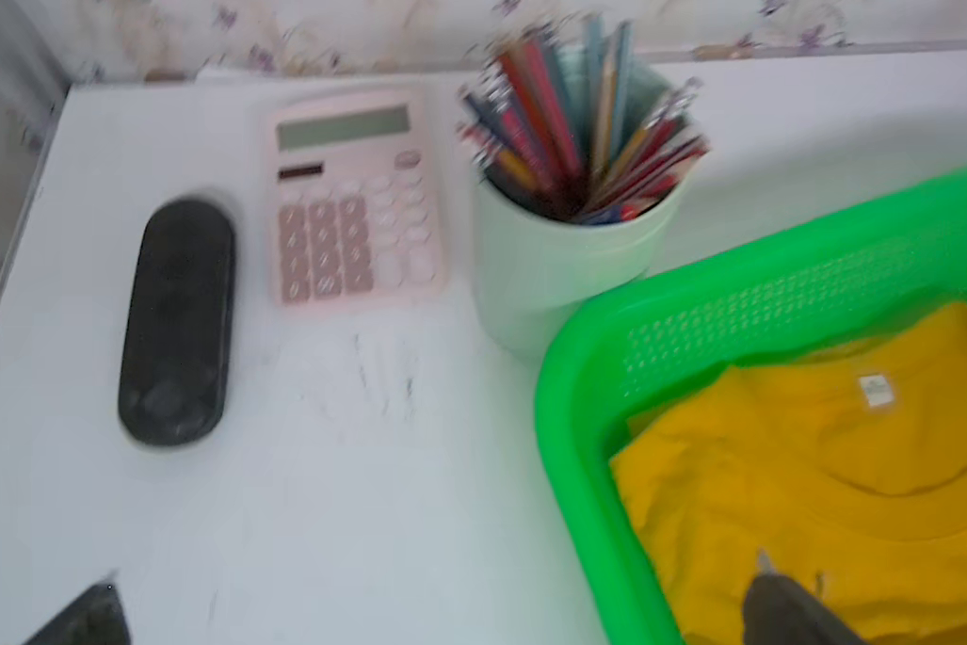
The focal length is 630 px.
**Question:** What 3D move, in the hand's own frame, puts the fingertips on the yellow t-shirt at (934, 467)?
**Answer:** Right by 26.6 centimeters; down by 16.4 centimeters; forward by 19.3 centimeters

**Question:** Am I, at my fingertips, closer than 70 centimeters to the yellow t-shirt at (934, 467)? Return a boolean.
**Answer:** True

